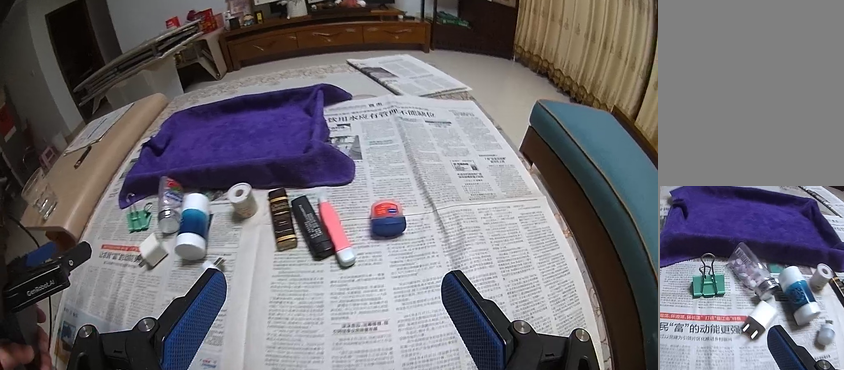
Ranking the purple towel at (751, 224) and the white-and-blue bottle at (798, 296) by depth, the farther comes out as the purple towel.
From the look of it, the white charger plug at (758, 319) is 20 centimetres from the camera.
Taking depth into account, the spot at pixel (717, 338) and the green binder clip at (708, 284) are 7 centimetres apart.
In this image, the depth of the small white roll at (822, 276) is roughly 26 centimetres.
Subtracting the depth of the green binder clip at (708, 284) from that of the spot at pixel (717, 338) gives -3 centimetres.
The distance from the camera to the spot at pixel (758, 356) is 19 centimetres.
